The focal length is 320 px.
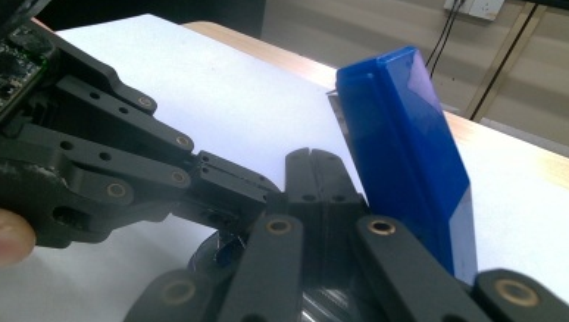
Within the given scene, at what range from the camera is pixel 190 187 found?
4.45 inches

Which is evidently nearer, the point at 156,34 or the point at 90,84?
the point at 90,84

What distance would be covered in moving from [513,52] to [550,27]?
4.47 inches

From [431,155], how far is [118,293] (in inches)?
5.49

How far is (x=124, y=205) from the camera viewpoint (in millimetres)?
86

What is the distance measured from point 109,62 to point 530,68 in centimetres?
131.8

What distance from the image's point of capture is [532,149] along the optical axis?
320 millimetres

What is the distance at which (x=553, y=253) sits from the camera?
0.617ft

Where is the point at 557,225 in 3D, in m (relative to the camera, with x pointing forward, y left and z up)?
(0.207, -0.177, -0.042)

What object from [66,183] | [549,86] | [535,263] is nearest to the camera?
[66,183]

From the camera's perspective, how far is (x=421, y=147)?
80 mm

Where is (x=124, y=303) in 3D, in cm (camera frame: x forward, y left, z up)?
(13.8, 6.9, -6.2)

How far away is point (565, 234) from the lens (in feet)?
0.661

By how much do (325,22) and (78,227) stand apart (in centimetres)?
145.4

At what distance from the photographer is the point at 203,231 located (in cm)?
17.1

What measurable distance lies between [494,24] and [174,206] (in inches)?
52.51

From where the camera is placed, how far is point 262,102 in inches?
11.26

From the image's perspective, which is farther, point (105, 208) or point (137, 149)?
point (137, 149)

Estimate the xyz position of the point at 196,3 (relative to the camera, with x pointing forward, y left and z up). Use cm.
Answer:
(90.0, 25.2, 45.0)

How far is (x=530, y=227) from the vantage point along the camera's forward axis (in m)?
0.203

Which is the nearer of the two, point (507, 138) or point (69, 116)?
point (69, 116)

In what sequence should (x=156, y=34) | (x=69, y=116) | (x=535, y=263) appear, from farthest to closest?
(x=156, y=34), (x=535, y=263), (x=69, y=116)

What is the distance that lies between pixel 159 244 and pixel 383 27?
133.0cm
